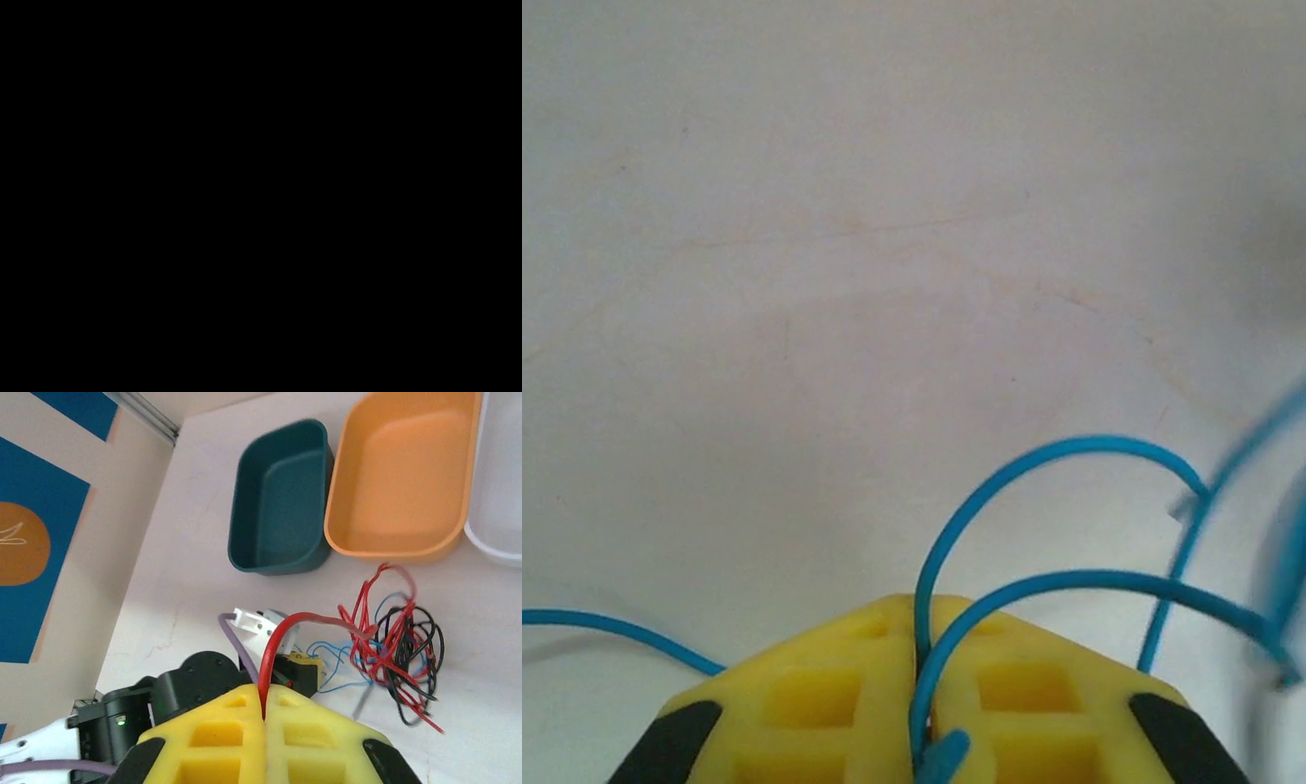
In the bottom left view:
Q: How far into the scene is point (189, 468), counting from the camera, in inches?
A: 29.5 in
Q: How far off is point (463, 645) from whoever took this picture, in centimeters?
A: 36.0 cm
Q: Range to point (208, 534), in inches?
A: 25.6 in
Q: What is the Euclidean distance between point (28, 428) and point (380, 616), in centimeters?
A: 73.3 cm
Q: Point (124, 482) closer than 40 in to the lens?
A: yes
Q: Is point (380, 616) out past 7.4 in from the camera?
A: yes
